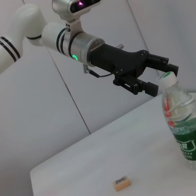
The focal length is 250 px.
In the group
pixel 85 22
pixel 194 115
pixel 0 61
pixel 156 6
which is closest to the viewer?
pixel 194 115

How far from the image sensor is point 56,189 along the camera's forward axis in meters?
0.617

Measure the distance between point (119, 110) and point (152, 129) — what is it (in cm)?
28.8

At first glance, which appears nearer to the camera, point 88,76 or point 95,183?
point 95,183

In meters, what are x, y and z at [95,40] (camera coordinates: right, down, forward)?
(-0.005, -0.110, 0.472)

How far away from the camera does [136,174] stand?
516 millimetres

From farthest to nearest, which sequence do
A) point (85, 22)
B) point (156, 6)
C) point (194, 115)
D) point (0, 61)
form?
point (85, 22), point (156, 6), point (0, 61), point (194, 115)

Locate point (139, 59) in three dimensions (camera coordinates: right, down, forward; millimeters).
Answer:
(74, -69, 440)

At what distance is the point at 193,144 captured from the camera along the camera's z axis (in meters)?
0.419

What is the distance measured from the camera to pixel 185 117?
16.34 inches

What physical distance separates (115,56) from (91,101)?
503 mm

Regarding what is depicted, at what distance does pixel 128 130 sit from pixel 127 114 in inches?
7.24

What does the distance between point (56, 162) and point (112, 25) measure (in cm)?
54.0

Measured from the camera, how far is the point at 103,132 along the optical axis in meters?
0.883

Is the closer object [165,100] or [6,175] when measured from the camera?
[165,100]

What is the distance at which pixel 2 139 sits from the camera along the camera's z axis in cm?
83.9

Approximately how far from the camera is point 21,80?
85.9 centimetres

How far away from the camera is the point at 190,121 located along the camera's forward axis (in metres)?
0.414

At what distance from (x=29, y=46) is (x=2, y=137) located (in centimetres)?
32.4

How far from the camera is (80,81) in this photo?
0.929 m

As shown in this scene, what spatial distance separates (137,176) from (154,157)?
2.61 inches

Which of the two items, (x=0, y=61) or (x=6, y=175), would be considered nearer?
(x=0, y=61)

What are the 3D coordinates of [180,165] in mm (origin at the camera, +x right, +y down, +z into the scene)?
(157, 129, 477)
